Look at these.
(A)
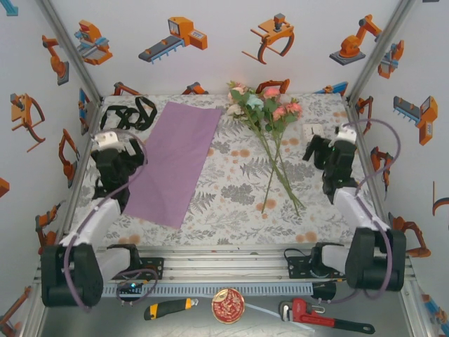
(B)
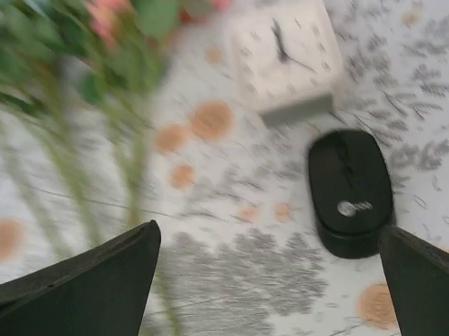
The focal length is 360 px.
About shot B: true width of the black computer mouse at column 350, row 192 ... 5.5 centimeters
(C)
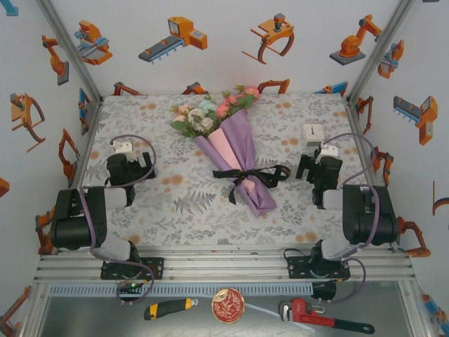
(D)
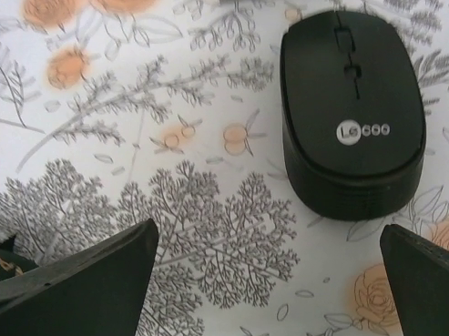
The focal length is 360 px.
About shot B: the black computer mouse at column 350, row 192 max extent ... 9.6 centimeters
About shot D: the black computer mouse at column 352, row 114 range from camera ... 14.0 centimeters
